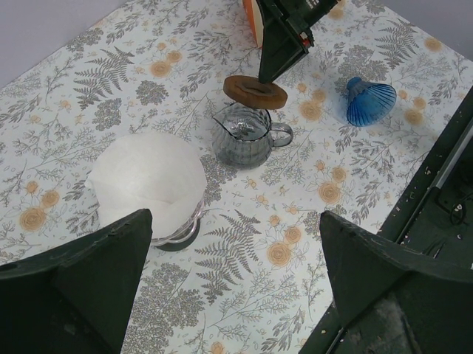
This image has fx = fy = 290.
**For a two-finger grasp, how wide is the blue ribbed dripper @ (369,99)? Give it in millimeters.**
91

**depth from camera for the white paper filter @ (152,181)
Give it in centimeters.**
29.3

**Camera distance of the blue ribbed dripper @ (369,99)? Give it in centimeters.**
51.9

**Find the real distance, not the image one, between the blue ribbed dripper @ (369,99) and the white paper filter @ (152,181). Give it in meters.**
0.422

